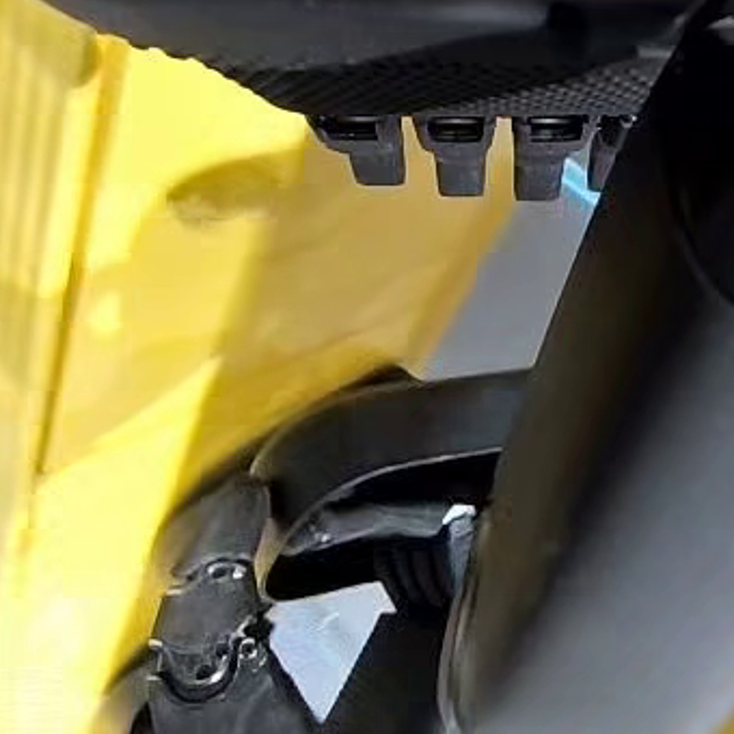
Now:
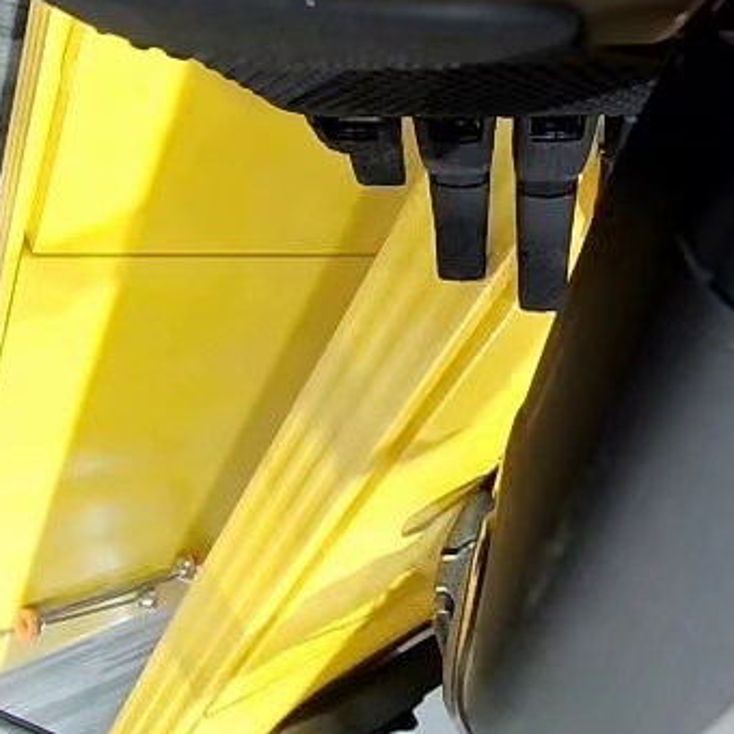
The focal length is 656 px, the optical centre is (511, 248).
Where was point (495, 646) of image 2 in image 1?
on the gripper
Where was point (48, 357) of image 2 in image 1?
out of view
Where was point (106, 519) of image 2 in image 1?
out of view
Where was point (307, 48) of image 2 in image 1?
on the gripper
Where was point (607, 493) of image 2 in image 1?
on the gripper
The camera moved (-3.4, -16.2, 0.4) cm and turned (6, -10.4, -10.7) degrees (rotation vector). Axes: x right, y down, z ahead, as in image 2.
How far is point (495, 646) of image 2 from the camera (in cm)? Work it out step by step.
Match in image 1: it moves with the camera, so can't triangulate
Estimated depth ≈ 8.7 cm
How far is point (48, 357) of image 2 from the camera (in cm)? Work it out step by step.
Match in image 1: out of view, so can't triangulate
Estimated depth ≈ 63.2 cm
